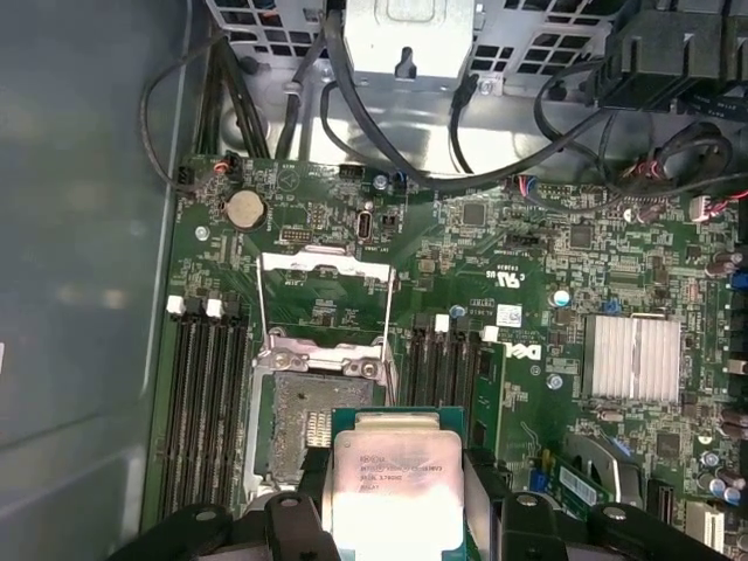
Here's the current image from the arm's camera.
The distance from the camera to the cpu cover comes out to 24.9 centimeters.
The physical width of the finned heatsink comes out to 4.7 centimeters.
